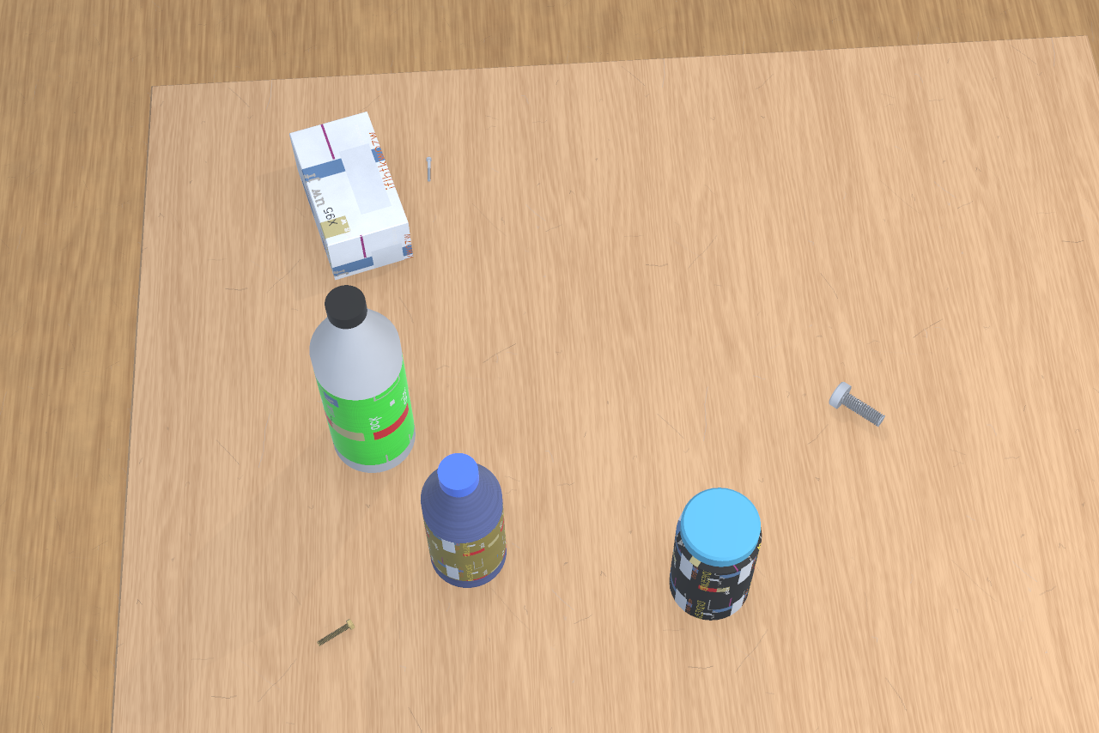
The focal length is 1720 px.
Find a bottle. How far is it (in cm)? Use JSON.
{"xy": [464, 522], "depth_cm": 128.3}
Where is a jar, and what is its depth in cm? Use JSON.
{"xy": [714, 554], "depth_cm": 126.1}
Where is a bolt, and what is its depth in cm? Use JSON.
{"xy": [336, 632], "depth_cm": 135.9}
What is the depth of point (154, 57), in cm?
277.2
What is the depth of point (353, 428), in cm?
136.2
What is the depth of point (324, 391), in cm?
132.9
